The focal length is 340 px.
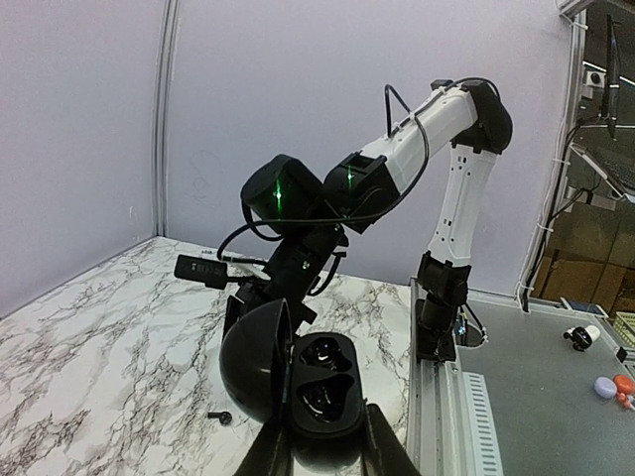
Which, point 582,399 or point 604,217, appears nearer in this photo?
point 582,399

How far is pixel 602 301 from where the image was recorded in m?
2.189

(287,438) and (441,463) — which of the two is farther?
(441,463)

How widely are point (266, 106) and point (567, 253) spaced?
254.4cm

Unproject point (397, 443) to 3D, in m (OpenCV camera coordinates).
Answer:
(0.017, 0.045, 0.065)

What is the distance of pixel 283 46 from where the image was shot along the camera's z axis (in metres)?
0.697

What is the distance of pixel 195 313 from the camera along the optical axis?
1.842 ft

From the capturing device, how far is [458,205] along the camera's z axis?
49.0 cm

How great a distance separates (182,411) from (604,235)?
2.964 meters

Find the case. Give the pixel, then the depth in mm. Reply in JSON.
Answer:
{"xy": [318, 392], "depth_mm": 85}

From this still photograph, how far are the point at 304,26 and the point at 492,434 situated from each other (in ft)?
2.856

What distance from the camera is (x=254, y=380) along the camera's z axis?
75mm

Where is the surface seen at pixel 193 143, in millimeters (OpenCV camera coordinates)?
(-351, -275, 834)

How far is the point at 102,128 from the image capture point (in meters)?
0.636

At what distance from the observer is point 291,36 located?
0.684 metres

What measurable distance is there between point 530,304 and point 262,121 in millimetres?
807

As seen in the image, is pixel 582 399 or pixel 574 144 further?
pixel 574 144

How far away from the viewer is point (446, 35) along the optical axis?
0.601m
